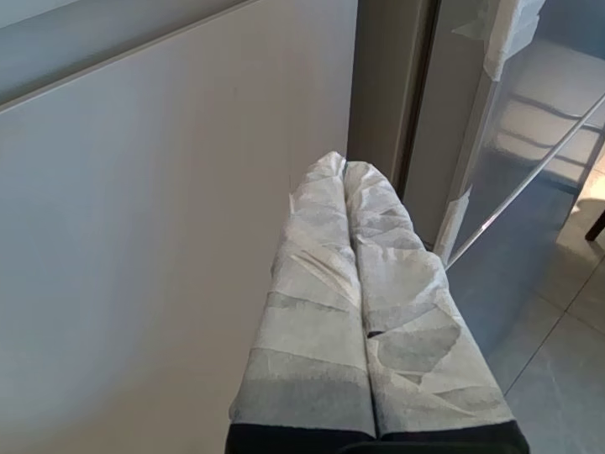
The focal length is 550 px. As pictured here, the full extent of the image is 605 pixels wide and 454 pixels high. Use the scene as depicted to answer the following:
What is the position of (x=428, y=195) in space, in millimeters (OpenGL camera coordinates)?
(103, 26, -453)

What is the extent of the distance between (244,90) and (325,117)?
0.299 feet

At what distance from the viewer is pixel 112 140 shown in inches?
10.07

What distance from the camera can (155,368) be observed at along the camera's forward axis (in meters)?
0.388

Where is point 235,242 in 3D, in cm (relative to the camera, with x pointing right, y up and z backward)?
(-4.7, -1.0, -38.0)

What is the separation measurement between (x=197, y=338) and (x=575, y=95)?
43.3 cm

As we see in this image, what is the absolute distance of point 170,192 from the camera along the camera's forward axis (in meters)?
0.304

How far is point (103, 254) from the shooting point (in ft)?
0.951

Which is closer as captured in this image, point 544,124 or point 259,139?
point 259,139

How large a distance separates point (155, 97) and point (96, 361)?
16.9 centimetres

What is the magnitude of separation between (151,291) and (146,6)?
0.562 feet

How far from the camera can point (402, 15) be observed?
0.370 metres

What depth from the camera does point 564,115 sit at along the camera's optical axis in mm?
564

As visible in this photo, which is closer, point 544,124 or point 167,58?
point 167,58

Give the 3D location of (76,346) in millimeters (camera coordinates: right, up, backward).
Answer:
(-130, -68, -313)

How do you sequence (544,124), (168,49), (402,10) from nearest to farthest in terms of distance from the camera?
(168,49) → (402,10) → (544,124)

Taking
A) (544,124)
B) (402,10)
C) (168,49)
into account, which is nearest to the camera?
(168,49)

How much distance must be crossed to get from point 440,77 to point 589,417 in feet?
3.685

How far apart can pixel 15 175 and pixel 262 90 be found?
0.470 feet

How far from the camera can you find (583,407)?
123.6 centimetres

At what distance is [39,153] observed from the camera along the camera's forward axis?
23.2 cm

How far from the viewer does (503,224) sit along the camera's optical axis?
61.0 cm

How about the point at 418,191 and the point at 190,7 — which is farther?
the point at 418,191
